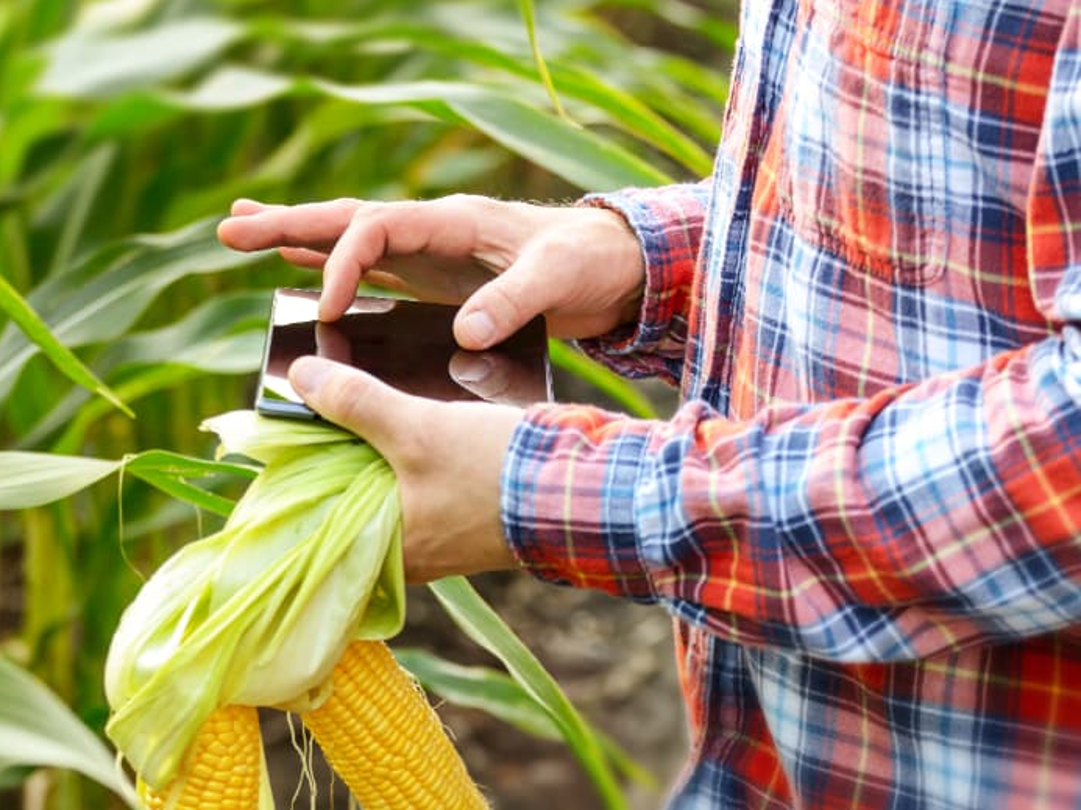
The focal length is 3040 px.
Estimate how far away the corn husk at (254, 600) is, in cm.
137.6
